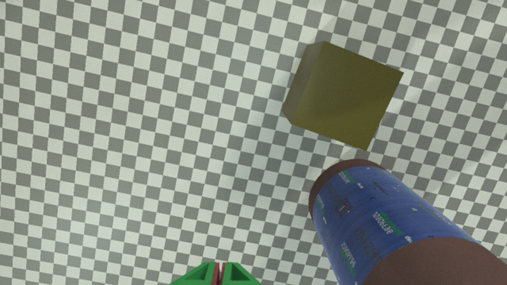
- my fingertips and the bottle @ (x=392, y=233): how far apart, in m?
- about 0.073 meters
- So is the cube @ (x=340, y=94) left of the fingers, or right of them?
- right
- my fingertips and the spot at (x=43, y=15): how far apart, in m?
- about 0.181 meters
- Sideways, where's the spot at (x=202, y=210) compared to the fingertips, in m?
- left by 0.026 meters
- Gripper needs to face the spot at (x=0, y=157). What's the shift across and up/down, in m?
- left by 0.156 meters; up by 0.002 meters
